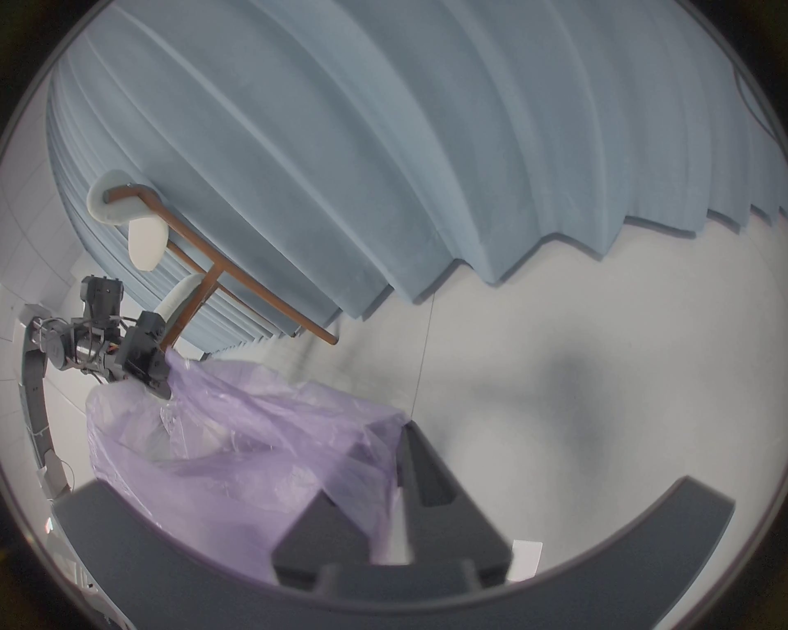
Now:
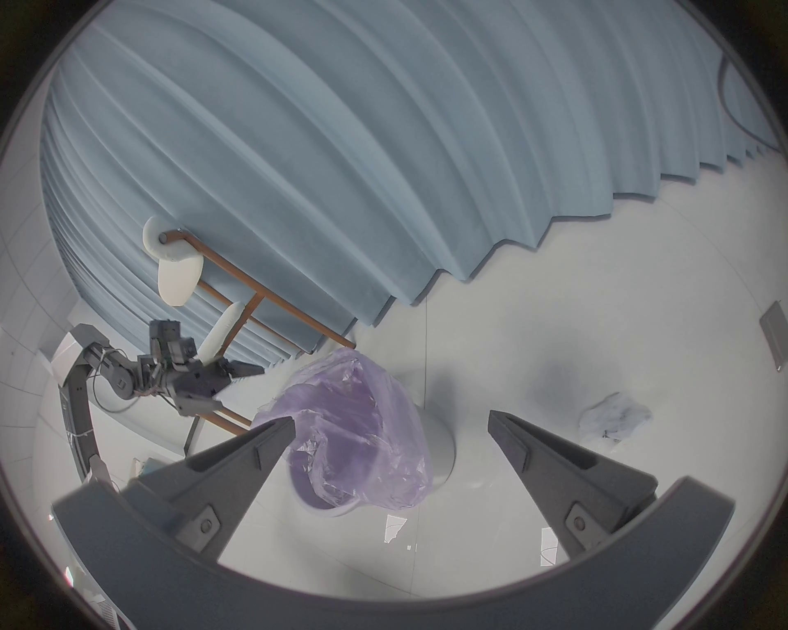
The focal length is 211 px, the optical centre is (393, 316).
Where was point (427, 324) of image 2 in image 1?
[427, 335]
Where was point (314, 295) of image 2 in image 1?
[293, 271]
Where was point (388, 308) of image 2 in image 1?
[383, 300]
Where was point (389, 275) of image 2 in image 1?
[384, 258]
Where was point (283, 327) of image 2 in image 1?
[260, 304]
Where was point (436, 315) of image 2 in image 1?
[443, 324]
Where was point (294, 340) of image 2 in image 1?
[273, 320]
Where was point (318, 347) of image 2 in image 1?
[299, 332]
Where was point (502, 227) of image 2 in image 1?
[559, 214]
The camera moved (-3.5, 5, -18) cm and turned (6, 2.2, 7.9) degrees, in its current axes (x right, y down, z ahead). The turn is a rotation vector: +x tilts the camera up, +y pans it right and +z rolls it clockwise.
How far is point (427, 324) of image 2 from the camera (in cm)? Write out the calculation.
In image 1: (427, 335)
Lens distortion: small
With the camera's turn undone = (427, 335) rotated by (-6, -2.2, -7.9) degrees = (423, 353)
Parallax in y = 353 - 324 = 29 px
Pixels from centre = 353 - 316 = 37 px
Depth = (focal length * move down - pixels from centre * move ahead) / parallax = (211 * 5 - 37 * (-18)) / 29 = (1055 - (-666)) / 29 = 1721 / 29 = 59.3 cm
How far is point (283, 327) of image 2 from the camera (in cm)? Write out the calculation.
In image 1: (260, 304)
Lens distortion: too large to triangulate
Depth ~ 87.6 cm
